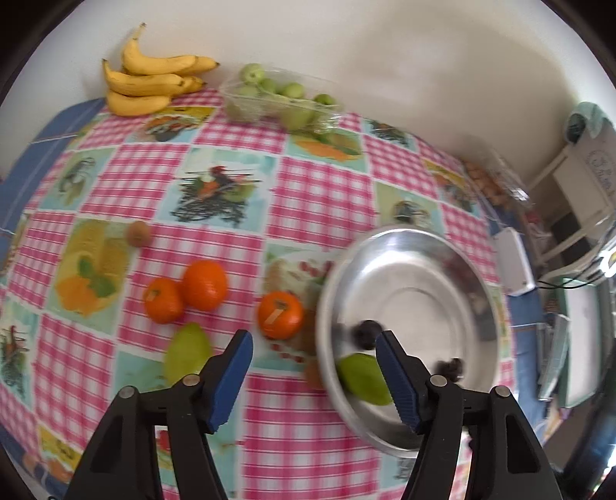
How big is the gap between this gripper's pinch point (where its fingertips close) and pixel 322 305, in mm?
46

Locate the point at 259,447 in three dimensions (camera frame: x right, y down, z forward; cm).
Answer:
(-4.2, 13.9, 14.6)

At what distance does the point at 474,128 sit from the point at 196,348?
605 mm

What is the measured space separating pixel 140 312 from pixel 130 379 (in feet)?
0.19

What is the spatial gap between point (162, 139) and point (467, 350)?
0.48m

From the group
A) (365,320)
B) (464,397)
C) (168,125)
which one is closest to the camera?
(464,397)

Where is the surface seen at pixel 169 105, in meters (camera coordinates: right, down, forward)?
(-0.248, -0.287, 0.279)

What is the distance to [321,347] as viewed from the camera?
0.530ft

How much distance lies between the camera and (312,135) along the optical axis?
308 mm

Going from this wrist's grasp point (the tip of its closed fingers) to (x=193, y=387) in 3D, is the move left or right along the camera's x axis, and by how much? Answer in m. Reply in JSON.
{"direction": "left", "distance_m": 0.041}

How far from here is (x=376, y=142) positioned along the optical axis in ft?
1.15

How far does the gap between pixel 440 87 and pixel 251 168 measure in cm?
39.7

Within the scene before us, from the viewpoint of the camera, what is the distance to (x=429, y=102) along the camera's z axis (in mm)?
335

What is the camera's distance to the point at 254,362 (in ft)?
0.58

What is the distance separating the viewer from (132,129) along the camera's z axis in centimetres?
23.7

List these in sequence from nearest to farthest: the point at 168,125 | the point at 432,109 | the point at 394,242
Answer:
the point at 394,242, the point at 168,125, the point at 432,109

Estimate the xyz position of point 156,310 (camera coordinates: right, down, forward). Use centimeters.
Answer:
(-11.5, 2.9, 14.7)

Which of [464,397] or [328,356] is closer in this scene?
[464,397]

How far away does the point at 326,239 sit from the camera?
0.784ft

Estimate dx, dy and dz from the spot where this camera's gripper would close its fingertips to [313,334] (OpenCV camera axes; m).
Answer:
(0.001, 0.019, 0.066)

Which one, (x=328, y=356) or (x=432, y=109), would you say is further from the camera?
(x=432, y=109)

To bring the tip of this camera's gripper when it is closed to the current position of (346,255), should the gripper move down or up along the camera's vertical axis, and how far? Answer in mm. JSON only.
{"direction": "up", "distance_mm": 47}

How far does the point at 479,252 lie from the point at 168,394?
1.326 feet

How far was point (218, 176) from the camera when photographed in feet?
0.78

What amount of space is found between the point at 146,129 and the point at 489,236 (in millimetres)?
597

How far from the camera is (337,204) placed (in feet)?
0.86

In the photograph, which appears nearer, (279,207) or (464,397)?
(464,397)
